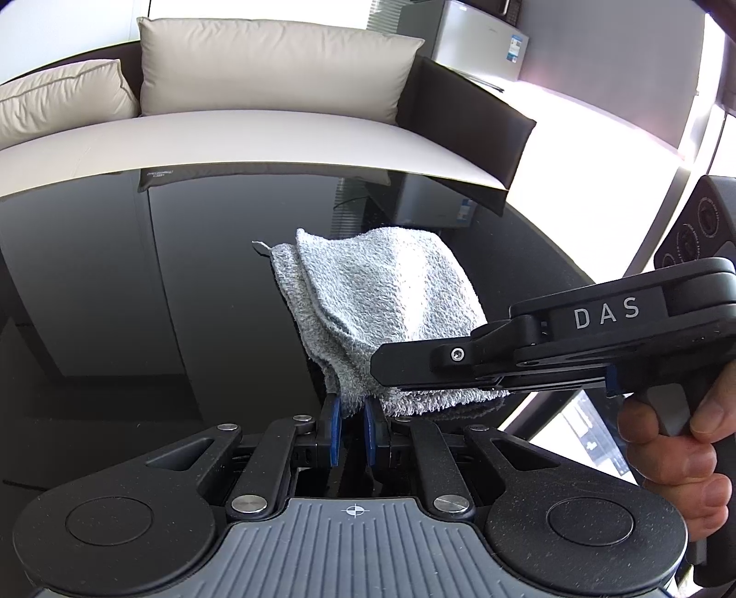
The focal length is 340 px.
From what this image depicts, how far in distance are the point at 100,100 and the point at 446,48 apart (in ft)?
4.356

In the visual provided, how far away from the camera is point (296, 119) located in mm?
852

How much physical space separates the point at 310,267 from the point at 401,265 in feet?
0.203

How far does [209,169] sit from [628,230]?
4.306ft

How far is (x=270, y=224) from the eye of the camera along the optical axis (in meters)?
0.306

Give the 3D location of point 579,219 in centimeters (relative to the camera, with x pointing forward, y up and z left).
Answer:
(112.5, 41.5, -92.4)

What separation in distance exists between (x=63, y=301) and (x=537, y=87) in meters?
1.767

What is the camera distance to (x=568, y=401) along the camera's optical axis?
20.2 centimetres

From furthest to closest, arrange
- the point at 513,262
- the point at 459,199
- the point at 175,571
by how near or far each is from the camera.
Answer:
the point at 459,199, the point at 513,262, the point at 175,571

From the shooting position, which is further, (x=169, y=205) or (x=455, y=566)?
(x=169, y=205)

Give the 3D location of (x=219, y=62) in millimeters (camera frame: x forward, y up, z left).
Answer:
(793, 816, 414)

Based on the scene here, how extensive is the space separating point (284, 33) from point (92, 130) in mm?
663

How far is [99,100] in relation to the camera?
67.1 cm

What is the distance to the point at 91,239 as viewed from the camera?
253 millimetres

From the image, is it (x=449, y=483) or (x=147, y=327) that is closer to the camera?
(x=449, y=483)

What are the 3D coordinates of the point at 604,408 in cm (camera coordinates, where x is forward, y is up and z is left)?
(20.1, -6.5, -19.0)

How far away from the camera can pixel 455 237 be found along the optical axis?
354 mm

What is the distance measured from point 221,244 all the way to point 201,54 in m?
0.982

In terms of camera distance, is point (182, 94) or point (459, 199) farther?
point (182, 94)

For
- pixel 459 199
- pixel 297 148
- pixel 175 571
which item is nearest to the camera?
pixel 175 571

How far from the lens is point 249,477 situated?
2.75 inches

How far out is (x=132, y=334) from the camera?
0.189 meters

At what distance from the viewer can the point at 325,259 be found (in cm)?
23.7
